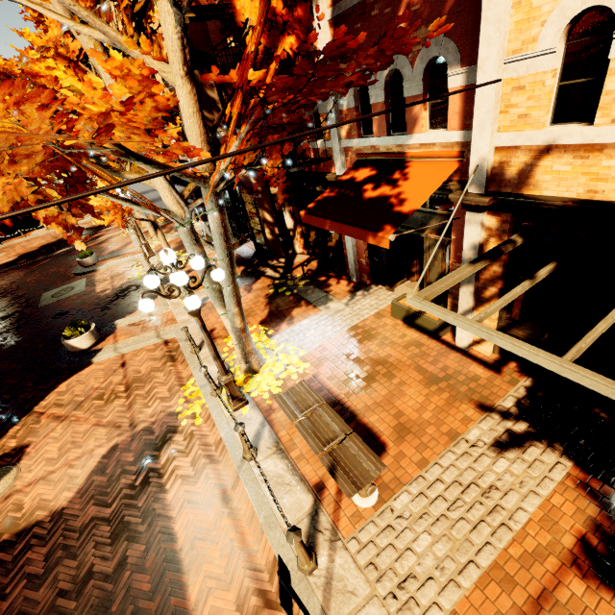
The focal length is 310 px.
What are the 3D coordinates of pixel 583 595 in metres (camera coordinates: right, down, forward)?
(3.13, 3.26, 3.48)

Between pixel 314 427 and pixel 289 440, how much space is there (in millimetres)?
829

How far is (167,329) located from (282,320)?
13.1 ft

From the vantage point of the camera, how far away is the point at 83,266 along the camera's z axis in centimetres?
1756

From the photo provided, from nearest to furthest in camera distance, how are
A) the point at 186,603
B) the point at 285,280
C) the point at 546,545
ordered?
1. the point at 546,545
2. the point at 186,603
3. the point at 285,280

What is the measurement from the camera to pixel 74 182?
10.2ft

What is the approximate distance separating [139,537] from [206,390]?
2.95 m

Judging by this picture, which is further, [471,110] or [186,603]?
[471,110]

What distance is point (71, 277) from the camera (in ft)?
56.7

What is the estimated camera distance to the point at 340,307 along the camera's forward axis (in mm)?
9203

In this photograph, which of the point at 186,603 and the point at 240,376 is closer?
the point at 186,603

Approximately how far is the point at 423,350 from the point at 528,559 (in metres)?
3.92

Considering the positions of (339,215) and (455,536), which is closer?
(455,536)

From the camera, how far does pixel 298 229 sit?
12469 mm

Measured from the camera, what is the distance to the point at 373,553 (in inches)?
163

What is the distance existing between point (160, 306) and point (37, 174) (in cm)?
979

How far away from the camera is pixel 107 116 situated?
109 inches

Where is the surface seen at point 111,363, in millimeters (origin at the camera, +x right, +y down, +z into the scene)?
(-5962, 1714, 9375)

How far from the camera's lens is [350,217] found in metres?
6.33

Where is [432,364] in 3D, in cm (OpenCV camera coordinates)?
(273, 124, 669)

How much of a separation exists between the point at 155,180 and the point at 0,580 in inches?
278

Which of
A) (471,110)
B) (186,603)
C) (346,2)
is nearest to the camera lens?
(186,603)

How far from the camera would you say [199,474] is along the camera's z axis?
18.9 ft
